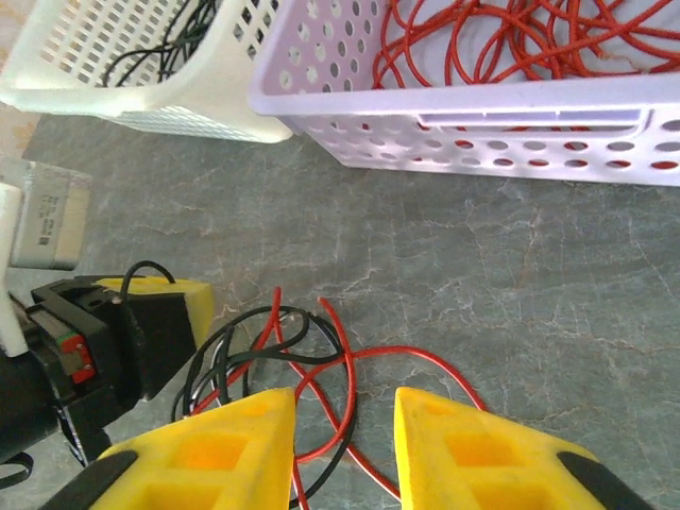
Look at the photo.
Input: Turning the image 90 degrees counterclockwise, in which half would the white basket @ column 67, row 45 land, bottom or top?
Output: Bottom
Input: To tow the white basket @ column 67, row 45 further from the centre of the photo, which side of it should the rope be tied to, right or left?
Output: Left
